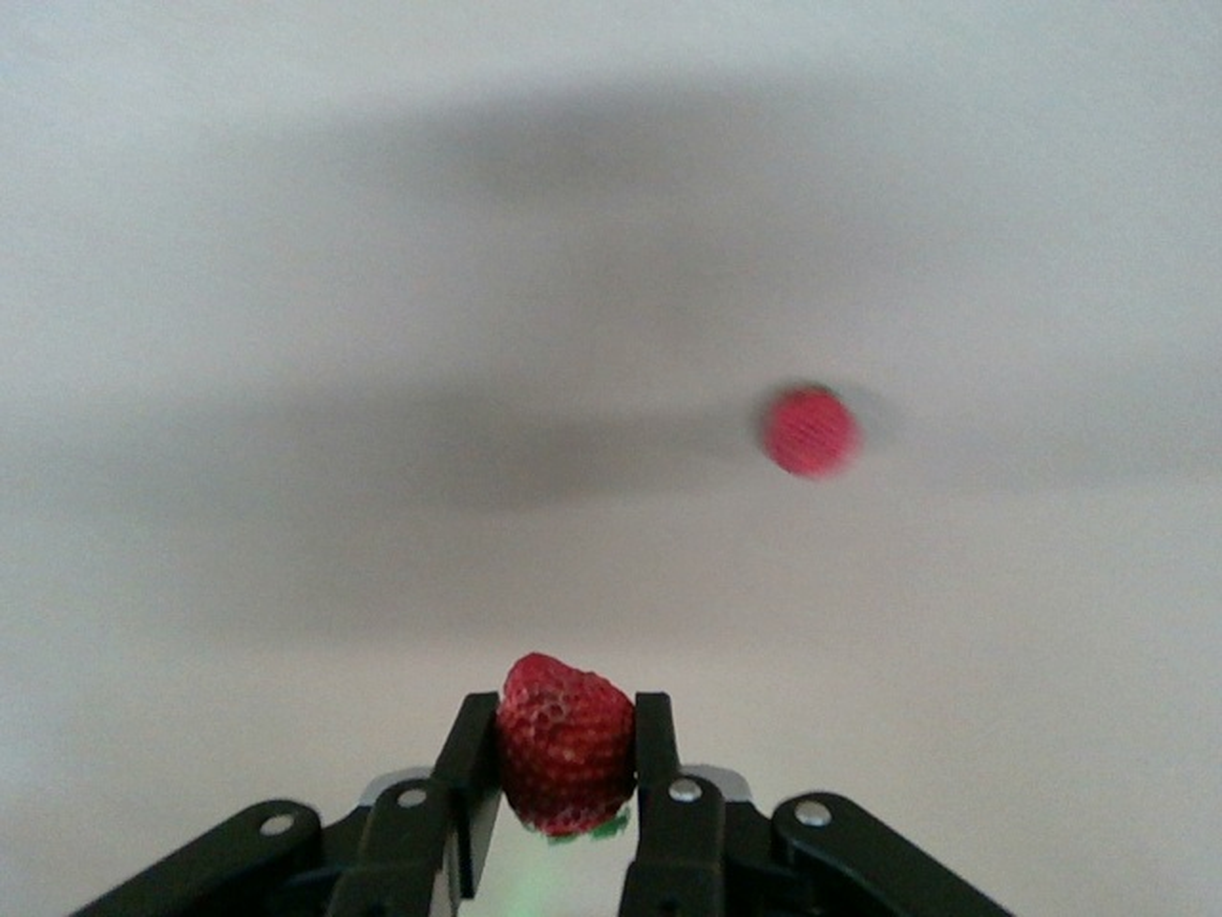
How much is the width of the strawberry?
Around 0.026 metres
